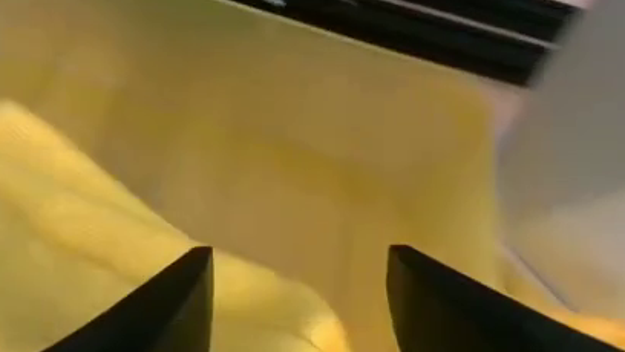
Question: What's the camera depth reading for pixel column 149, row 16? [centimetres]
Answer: 20.6 cm.

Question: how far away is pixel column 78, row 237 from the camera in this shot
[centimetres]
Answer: 16.2 cm.

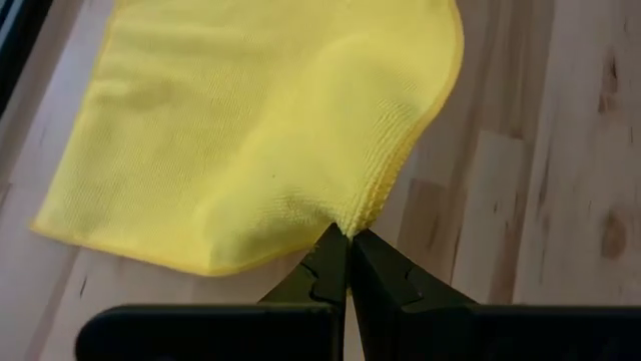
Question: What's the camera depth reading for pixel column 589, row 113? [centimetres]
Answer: 25.3 cm.

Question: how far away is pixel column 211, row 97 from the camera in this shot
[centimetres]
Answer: 24.1 cm.

